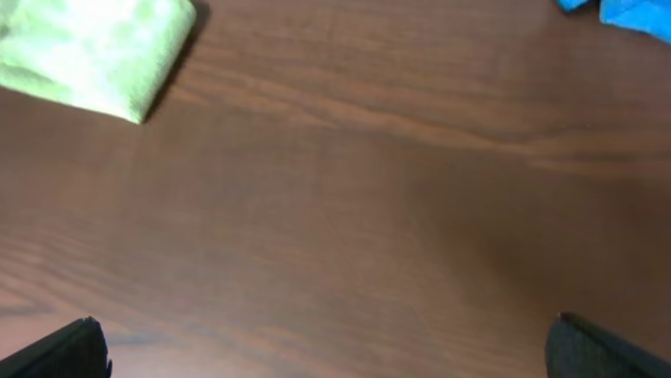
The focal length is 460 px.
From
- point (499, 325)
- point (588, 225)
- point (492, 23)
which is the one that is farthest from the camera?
point (492, 23)

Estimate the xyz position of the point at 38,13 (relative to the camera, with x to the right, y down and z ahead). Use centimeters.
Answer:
(-24.0, -14.2, 35.4)

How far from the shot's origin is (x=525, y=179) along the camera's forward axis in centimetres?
32.9

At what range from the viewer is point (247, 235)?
32.2 cm

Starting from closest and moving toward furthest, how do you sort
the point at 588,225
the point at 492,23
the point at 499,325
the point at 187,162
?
1. the point at 499,325
2. the point at 588,225
3. the point at 187,162
4. the point at 492,23

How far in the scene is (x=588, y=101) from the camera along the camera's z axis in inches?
13.78

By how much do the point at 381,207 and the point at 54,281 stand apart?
23.9cm

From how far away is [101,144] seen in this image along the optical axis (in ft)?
1.166

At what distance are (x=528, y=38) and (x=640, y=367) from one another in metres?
0.356

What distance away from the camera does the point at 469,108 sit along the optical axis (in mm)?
352

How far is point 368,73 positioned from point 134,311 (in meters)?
0.249

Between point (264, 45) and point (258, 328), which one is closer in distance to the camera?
point (258, 328)

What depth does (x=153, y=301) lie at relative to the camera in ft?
1.008

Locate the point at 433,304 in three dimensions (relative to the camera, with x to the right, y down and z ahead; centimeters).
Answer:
(6.3, 7.5, 29.9)

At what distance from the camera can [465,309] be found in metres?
0.297

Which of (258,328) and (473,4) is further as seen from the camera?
(473,4)

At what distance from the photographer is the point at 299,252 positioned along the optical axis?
31.6cm

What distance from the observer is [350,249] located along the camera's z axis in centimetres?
31.5

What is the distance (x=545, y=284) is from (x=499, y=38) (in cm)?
19.9

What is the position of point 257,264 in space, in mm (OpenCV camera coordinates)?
(-54, 52, 313)

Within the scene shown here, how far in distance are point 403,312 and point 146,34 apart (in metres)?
0.285

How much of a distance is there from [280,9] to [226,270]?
23.2 centimetres

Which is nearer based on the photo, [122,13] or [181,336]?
[181,336]
